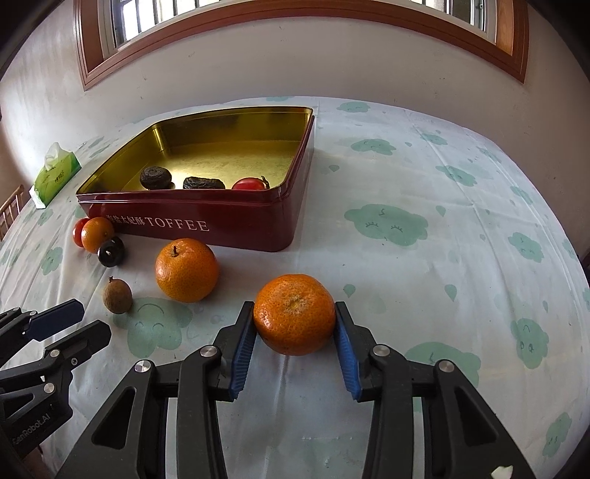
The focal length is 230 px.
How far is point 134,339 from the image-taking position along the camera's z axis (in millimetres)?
115

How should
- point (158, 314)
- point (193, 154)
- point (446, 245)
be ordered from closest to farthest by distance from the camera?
point (158, 314) < point (446, 245) < point (193, 154)

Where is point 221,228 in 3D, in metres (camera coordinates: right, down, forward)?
(-0.049, -0.014, 0.147)

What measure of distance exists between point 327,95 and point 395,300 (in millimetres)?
570

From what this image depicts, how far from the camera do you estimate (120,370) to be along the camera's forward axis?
10.0 centimetres

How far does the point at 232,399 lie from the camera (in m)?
0.063

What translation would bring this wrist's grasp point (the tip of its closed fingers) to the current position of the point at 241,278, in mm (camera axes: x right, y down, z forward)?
(-36, -18, 16)

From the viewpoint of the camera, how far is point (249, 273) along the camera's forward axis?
14.7 cm

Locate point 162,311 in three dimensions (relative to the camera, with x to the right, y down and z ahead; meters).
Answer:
(-0.089, 0.041, 0.129)

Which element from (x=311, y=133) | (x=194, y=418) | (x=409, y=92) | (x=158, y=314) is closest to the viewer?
(x=194, y=418)

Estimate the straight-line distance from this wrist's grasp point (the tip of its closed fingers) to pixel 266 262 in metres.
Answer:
0.041

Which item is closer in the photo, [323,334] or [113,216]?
[323,334]

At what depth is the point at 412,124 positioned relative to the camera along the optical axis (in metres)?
0.334

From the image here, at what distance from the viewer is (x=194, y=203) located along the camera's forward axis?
132 mm

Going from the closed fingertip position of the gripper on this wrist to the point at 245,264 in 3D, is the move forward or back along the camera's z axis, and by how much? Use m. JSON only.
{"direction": "forward", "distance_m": 0.023}

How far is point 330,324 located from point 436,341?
2.95 inches

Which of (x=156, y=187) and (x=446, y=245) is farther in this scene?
(x=156, y=187)

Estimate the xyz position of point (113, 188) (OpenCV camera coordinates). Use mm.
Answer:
(-228, -77, 210)

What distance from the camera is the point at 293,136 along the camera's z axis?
0.257 metres

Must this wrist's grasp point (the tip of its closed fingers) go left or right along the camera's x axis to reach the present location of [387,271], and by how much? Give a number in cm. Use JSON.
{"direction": "right", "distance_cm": 6.2}

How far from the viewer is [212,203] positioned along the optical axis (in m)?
0.131

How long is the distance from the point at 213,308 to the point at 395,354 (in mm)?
106

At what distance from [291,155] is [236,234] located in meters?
0.140

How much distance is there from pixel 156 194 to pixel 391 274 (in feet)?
0.554

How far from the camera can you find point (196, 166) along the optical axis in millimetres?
241

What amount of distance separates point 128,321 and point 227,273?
84 mm

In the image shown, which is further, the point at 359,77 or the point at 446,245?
the point at 359,77
